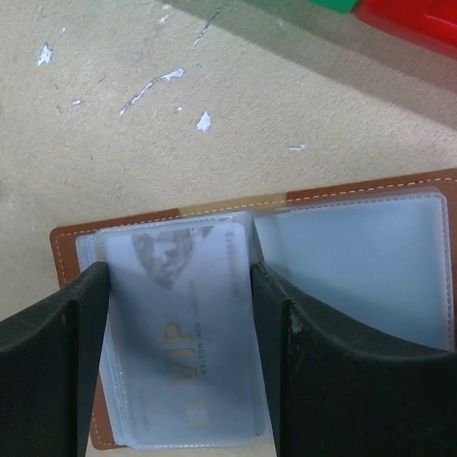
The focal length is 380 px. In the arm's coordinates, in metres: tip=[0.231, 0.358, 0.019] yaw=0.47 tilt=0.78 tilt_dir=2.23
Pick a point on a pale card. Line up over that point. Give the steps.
Pale card: at (182, 360)
Going straight down, the gripper lands at: (180, 270)
Error right in the image: about 0.002 m
Error up in the image: about -0.034 m
Image right, in the arm's axes = (cos(yaw), sin(yaw)) = (cos(0.47), sin(0.47)) = (0.892, 0.453)
Image up, in the arm's axes = (-sin(yaw), cos(yaw)) = (-0.453, 0.892)
Move = error right * image right + error up * image up = 0.002 * (0.892, 0.453) + (-0.034) * (-0.453, 0.892) = (0.017, -0.029) m
Goal = tip + move = (0.231, 0.358) + (0.017, -0.029) = (0.248, 0.329) m
Distance to move = sqrt(0.017^2 + (-0.029)^2) = 0.034 m
Lined up before moving (within 0.02 m)? 0.034 >= 0.02, so no
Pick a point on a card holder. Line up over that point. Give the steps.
Card holder: at (362, 264)
Going straight down, the gripper lands at: (180, 270)
Error right in the image: about 0.068 m
Error up in the image: about 0.004 m
Image right, in the arm's axes = (cos(yaw), sin(yaw)) = (cos(0.47), sin(0.47)) = (0.892, 0.453)
Image up, in the arm's axes = (-sin(yaw), cos(yaw)) = (-0.453, 0.892)
Move = error right * image right + error up * image up = 0.068 * (0.892, 0.453) + 0.004 * (-0.453, 0.892) = (0.059, 0.034) m
Goal = tip + move = (0.231, 0.358) + (0.059, 0.034) = (0.290, 0.392) m
Distance to move = sqrt(0.059^2 + 0.034^2) = 0.068 m
Lined up before moving (within 0.02 m)? 0.068 >= 0.02, so no
